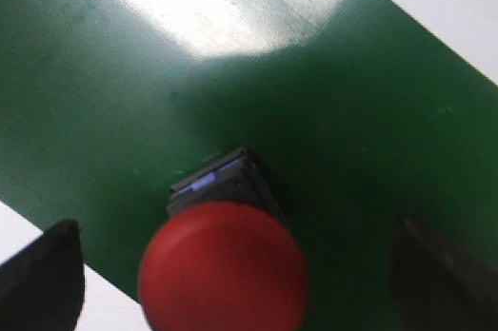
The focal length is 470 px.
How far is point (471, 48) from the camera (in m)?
0.239
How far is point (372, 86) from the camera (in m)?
0.171
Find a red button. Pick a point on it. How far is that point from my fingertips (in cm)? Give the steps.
Where the fingertips would meet: pixel (249, 255), depth ≈ 11.7 cm
Red button: pixel (224, 285), depth ≈ 10.9 cm
Forward = object depth − fingertip depth = 10.9 − 11.7 = -0.8 cm
Right of the fingertips ≈ -0.6 cm
Down from the fingertips ≈ 0.5 cm
Straight-line distance = √(forward² + right² + down²) = √((-0.8)² + (-0.6)² + 0.5²) = 1.1 cm
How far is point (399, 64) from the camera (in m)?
0.170
